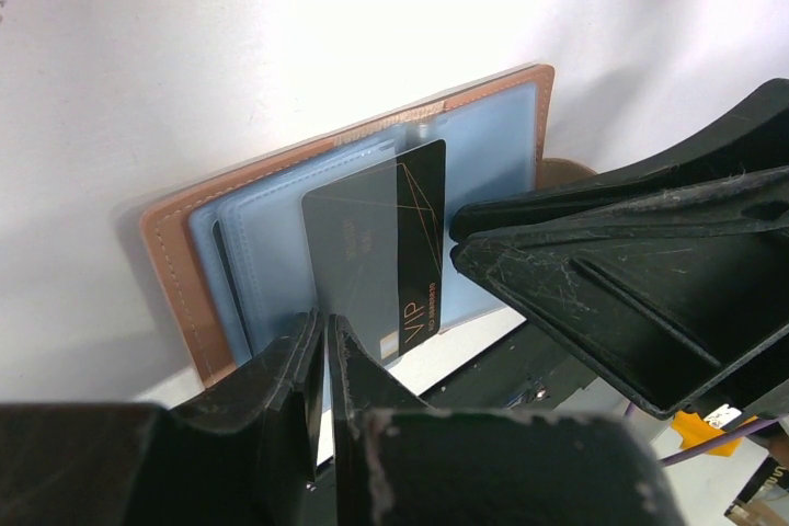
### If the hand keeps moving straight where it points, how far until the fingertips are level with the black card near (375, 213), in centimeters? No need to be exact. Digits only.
3

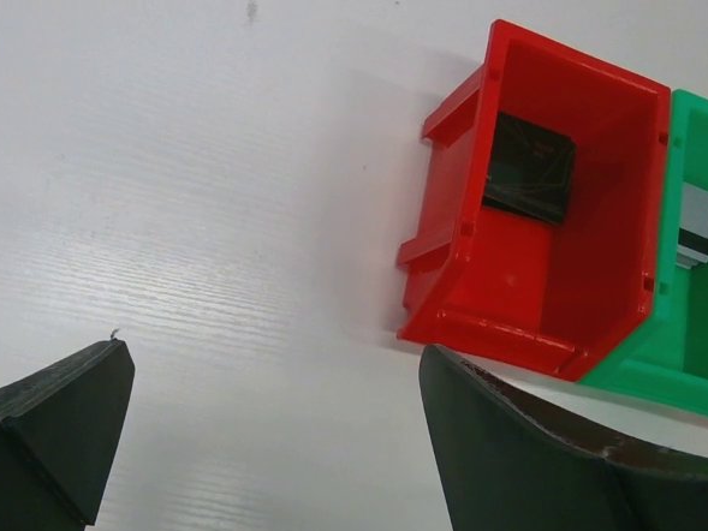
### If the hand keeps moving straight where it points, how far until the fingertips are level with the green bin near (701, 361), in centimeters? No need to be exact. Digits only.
11

